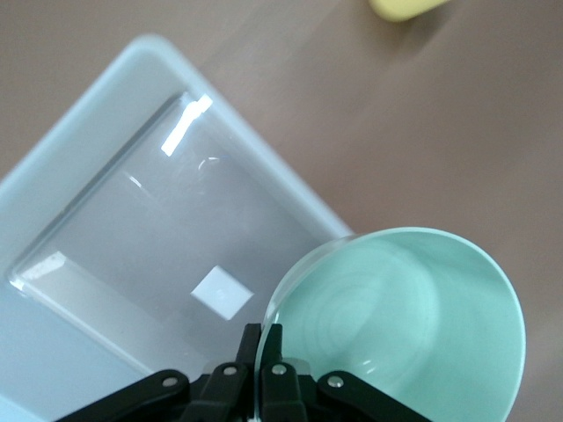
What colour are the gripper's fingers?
The gripper's fingers are black.

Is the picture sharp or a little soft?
The picture is a little soft, with slightly blurred edges.

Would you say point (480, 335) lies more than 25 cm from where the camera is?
nope

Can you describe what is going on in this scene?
A black gripper at the bottom of the view is at the rim of a pale green, round, open container. Beside it is a pale rectangular plastic tray or bin with a small white square patch inside. They are on a plain brownish surface, and part of a yellow object shows at the top edge.

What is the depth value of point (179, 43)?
around 27 cm

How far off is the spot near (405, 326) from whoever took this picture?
around 20 cm

